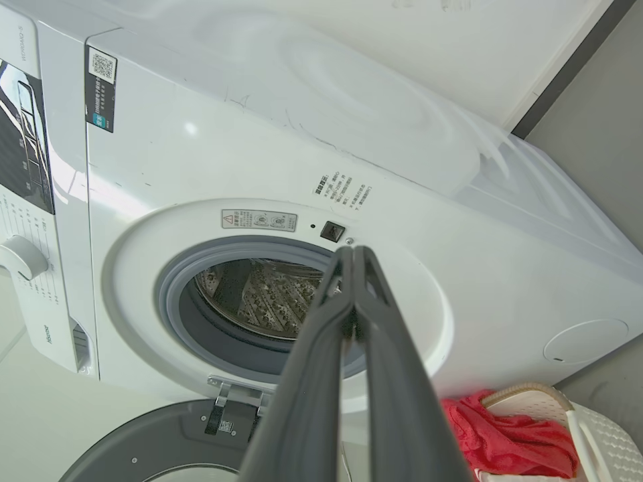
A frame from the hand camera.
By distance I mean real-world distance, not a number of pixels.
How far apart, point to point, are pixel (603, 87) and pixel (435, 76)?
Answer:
~14.1 inches
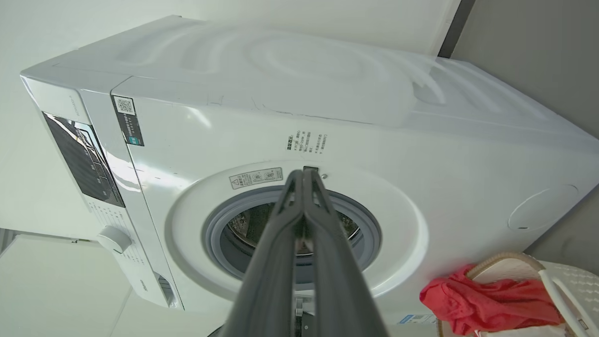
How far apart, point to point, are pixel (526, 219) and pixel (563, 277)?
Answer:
~4.1 inches
